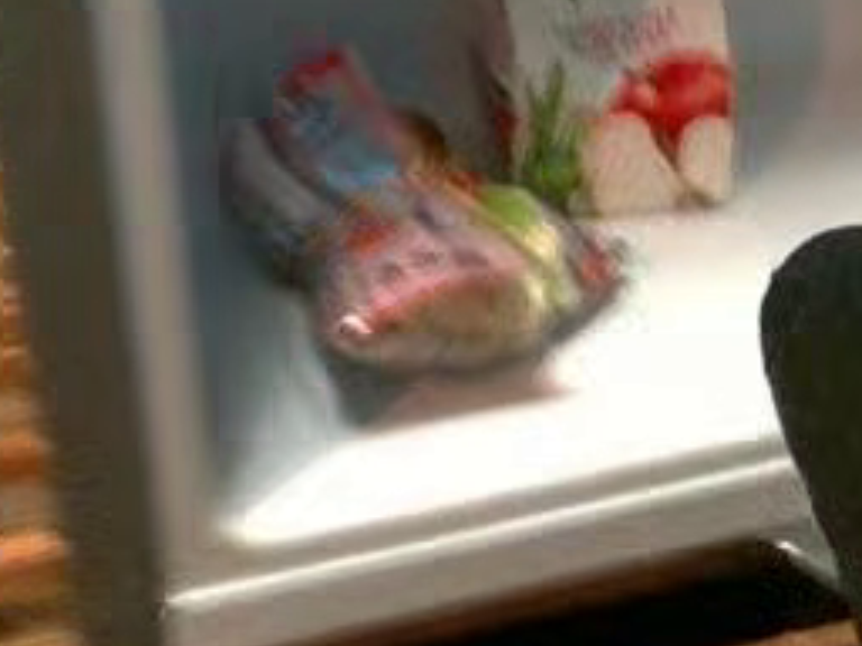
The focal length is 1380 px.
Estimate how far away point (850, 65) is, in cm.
51.7
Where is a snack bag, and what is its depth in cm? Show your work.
Location: (611, 72)
Edges: (489, 41), (722, 9)
Apparent size = sqrt((722 - 489)^2 + (41 - 9)^2) = 235 px
Actual size: about 7.1 cm
Distance = focal length * actual size / apparent size = 1380 * 7.1 / 235 = 41.7 cm
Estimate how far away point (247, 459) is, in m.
0.353
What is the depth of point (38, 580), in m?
0.353
